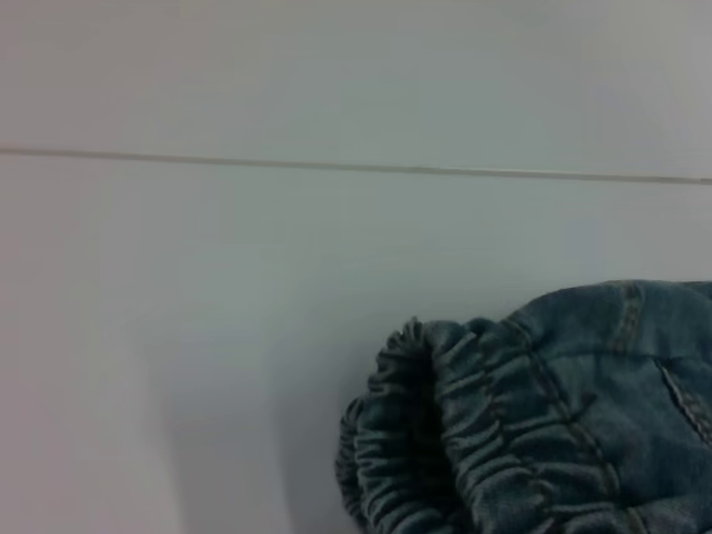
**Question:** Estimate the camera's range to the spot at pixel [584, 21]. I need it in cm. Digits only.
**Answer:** 52.5

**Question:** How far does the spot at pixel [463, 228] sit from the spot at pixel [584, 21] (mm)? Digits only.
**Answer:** 264

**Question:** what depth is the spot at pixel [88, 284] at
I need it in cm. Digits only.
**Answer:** 25.6

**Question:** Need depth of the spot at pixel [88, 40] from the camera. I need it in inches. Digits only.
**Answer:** 13.9

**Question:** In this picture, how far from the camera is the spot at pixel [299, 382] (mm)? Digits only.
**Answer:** 252

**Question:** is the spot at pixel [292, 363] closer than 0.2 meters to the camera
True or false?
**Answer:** false

